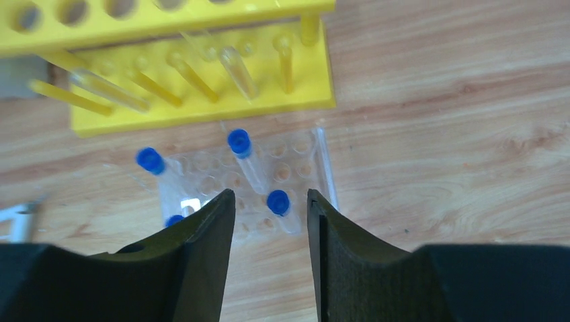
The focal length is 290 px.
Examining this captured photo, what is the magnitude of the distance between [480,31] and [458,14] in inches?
0.96

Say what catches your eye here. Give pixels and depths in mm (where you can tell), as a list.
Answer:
- yellow rack (296,100): 241 mm
- tubes (239,143): 167 mm
- clear rack (305,168)

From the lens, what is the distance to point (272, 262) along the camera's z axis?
242 millimetres

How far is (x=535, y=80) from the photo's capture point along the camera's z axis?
0.786 feet

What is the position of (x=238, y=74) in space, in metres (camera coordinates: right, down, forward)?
(-0.029, -0.056, 0.191)

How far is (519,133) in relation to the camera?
23.6cm

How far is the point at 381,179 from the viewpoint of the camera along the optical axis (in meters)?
0.24

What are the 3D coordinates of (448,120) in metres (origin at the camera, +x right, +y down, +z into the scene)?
(0.140, -0.033, 0.242)

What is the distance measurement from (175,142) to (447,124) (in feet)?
0.78

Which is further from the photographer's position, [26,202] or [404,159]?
[26,202]

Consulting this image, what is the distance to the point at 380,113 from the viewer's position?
0.25 m

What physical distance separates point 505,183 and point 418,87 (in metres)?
0.10

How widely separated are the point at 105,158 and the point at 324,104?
8.05 inches

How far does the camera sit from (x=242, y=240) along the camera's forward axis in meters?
0.25

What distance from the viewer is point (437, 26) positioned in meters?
0.25

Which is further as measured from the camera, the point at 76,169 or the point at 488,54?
the point at 76,169

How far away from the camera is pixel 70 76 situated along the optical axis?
0.901 feet

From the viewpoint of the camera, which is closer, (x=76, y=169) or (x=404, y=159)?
(x=404, y=159)
